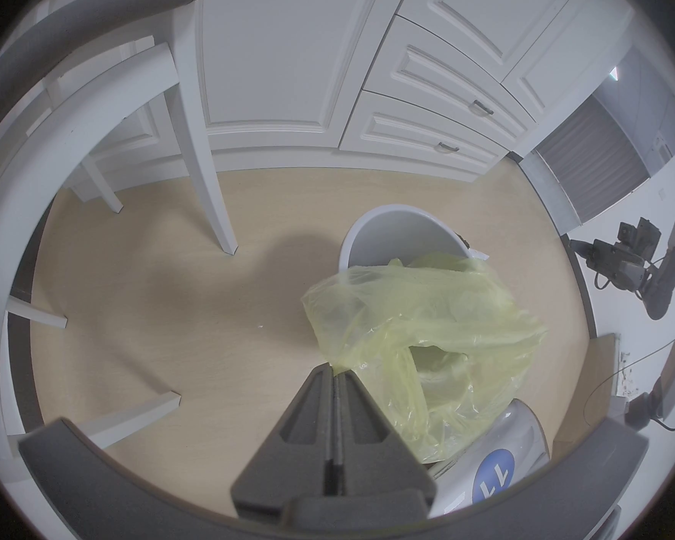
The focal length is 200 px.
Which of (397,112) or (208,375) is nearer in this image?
(208,375)

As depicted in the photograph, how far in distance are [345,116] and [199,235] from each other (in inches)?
17.64

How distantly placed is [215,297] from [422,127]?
0.70 metres

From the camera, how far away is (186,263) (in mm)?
360

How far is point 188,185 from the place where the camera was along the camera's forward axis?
1.371 ft

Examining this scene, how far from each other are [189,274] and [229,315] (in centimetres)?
12.8

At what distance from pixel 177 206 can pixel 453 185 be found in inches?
40.87

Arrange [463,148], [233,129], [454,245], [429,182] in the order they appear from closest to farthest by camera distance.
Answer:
[454,245]
[233,129]
[463,148]
[429,182]

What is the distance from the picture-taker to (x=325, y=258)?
0.46 m

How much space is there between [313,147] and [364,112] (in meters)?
0.16

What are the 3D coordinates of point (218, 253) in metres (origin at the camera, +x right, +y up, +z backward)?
(-0.260, 0.036, -0.391)

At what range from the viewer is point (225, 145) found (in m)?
0.38

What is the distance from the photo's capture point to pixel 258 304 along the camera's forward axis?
382mm

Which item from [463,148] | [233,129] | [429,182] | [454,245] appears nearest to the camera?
[454,245]

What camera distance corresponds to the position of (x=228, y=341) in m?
0.34

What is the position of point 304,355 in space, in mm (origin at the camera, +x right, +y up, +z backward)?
(-66, -172, -373)

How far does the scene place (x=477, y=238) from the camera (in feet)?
2.30

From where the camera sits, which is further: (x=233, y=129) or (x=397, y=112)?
(x=397, y=112)

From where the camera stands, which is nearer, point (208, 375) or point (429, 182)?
point (208, 375)

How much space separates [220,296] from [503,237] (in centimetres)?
115.6

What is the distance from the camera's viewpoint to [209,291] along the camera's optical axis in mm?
359

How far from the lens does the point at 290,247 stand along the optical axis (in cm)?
44.7

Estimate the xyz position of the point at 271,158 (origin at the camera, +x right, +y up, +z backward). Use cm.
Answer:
(-17.9, 30.3, -47.5)
